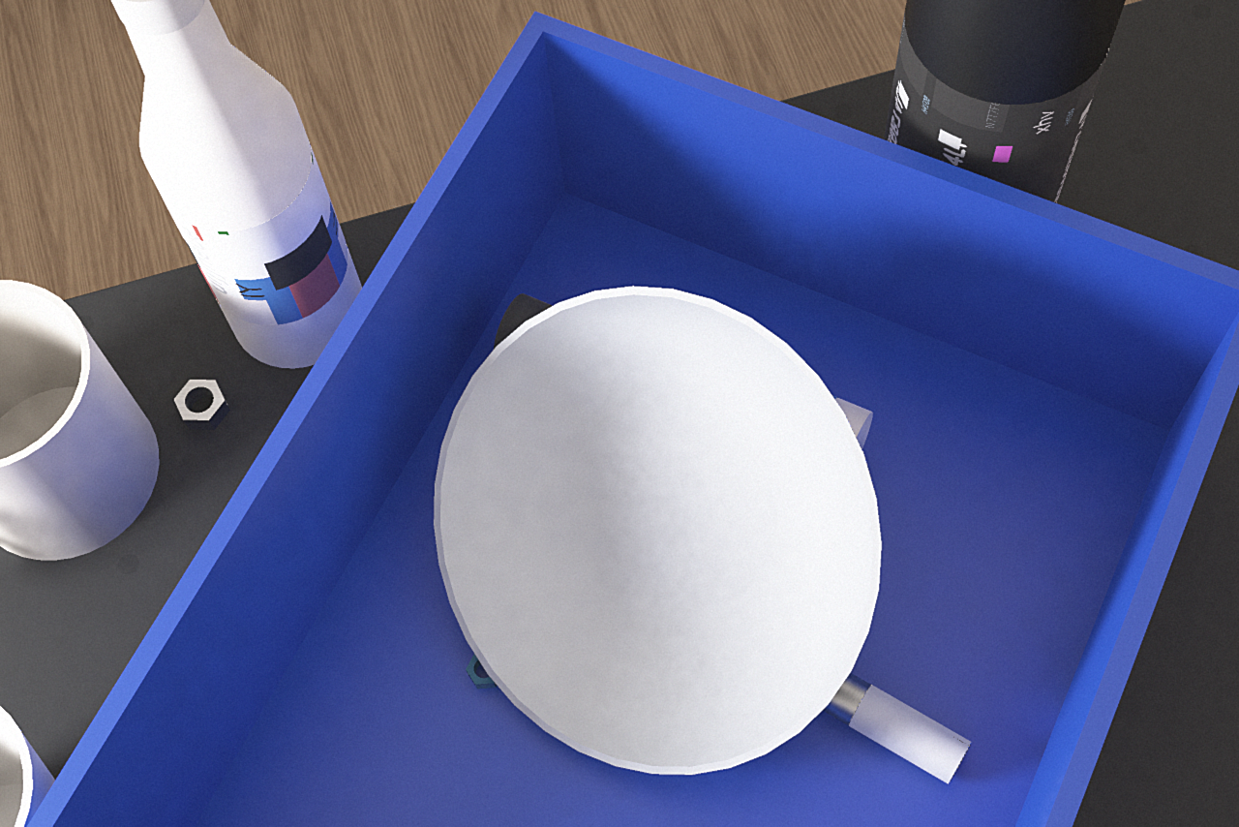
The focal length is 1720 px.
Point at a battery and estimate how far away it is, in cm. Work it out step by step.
Position in the image: (898, 727)
Opposite edges: (885, 747), (909, 706)
Size in the image = √((909 − 885)² + (747 − 706)²) = 48 px
Physical size ≈ 1.8 cm
Distance from the camera = focal length × physical size ÷ size in the image = 1720 × 1.8 ÷ 48 = 64.5 cm
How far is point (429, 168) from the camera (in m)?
1.794
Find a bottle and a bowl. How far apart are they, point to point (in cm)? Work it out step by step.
Bottle: at (240, 183), depth ≈ 62.9 cm
Bowl: at (657, 531), depth ≈ 68.2 cm
Difference across the image ≈ 20.2 cm
Depth difference = 68.2 − 62.9 = 5.3 cm
Total distance = √(difference across the image² + depth difference²) = √(20.2² + 5.3²) = 20.9 cm
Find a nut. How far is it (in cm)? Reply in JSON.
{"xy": [193, 396], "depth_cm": 74.6}
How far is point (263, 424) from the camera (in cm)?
74.4
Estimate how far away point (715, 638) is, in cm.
67.5
